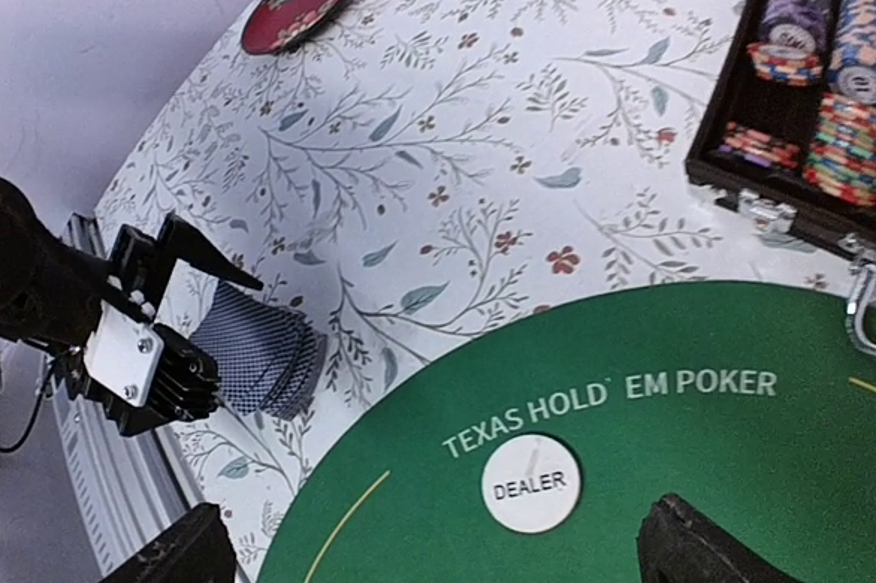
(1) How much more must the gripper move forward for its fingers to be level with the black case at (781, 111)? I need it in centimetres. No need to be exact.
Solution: 16
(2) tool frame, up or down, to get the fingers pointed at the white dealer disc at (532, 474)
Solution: down
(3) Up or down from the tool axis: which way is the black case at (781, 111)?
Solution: up
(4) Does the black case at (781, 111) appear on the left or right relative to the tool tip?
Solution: right
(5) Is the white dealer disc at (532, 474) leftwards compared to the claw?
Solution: no
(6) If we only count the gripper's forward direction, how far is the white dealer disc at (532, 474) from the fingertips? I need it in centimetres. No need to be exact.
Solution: 10
